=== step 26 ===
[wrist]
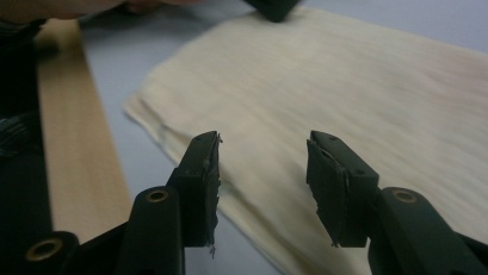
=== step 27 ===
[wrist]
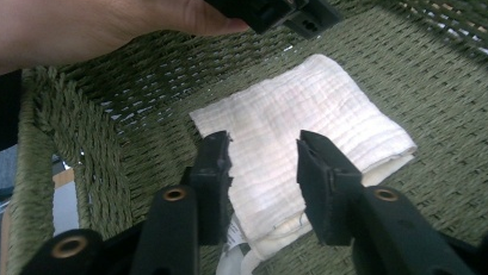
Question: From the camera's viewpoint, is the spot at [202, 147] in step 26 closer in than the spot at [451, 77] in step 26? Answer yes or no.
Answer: Yes.

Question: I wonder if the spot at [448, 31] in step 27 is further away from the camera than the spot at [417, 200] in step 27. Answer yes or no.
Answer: Yes.

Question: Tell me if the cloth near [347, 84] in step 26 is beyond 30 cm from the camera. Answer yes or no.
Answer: No.

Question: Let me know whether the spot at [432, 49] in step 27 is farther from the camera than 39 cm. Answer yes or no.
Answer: No.

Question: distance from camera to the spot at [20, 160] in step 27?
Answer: The spot at [20, 160] in step 27 sits about 12.7 cm away.

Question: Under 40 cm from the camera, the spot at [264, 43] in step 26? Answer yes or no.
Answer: Yes.

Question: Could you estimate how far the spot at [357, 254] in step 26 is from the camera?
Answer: It's 9.8 cm away.

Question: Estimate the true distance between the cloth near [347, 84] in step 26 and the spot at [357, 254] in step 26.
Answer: I get 9.7 cm.

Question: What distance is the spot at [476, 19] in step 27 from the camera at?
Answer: 25.3 cm from the camera.

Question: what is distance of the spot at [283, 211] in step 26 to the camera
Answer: The spot at [283, 211] in step 26 sits about 12.0 cm away.

